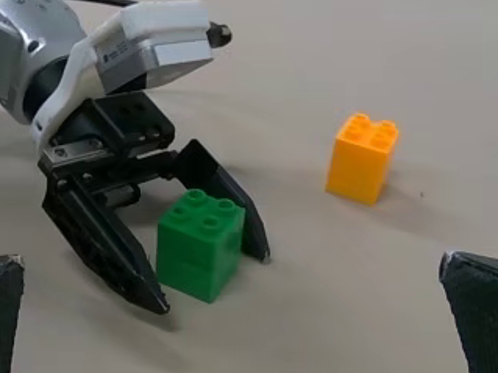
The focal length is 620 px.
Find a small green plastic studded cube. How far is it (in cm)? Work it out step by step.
Position in the image: (202, 227)
Edge pixels: (182, 290), (213, 198)
Span in the image = √((213 - 182)² + (290 - 198)²) = 97 px
True span ≈ 4.4 cm
Distance from the camera = focal length × true span / span in the image = 620 × 4.4 / 97 = 28.1 cm
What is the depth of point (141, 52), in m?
0.258
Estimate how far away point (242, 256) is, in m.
0.307
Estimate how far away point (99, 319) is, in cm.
26.7
